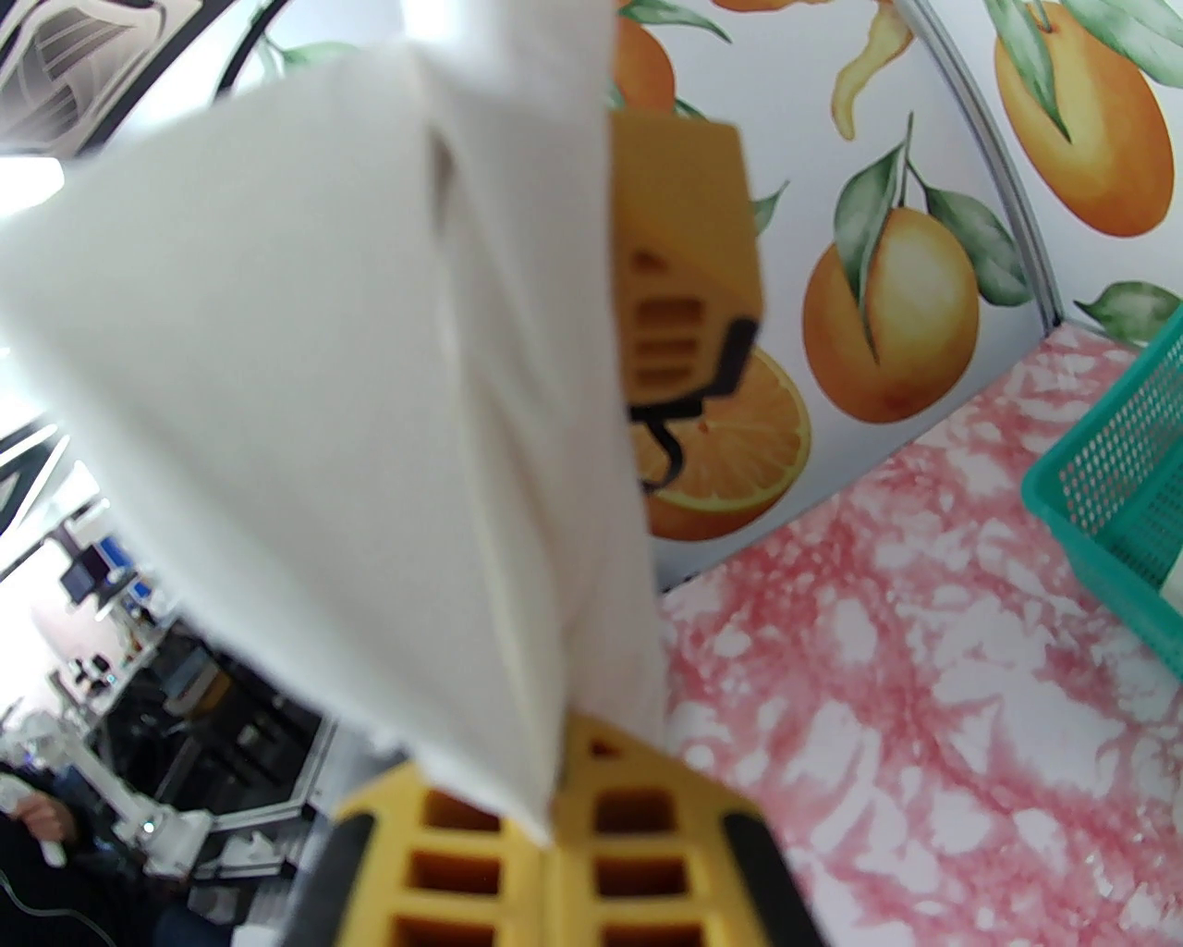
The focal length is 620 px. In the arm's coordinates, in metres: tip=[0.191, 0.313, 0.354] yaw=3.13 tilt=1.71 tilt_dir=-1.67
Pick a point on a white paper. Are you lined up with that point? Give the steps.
White paper: pixel (314, 326)
Where the gripper would land if lowered vertically: below the image
Offset right in the image ≈ 0.016 m
Offset up in the image ≈ -0.018 m (measured in the arm's xy plane; from this camera angle, the point appears above the landing spot)
Image right, in the arm's axes = (cos(yaw), sin(yaw)) = (cos(3.13), sin(3.13)) = (-1.000, 0.012)
Image up, in the arm's axes = (-sin(yaw), cos(yaw)) = (-0.012, -1.000)
Move = offset right · image right + offset up · image up = 0.016 · (-1.000, 0.012) + (-0.018) · (-0.012, -1.000) = (-0.016, 0.018) m
Goal = tip + move = (0.191, 0.313) + (-0.016, 0.018) = (0.175, 0.331) m
Distance to move = √((-0.016)² + 0.018²) = 0.024 m
Lined up (within 0.02 m)? 0.024 ≥ 0.02, so no
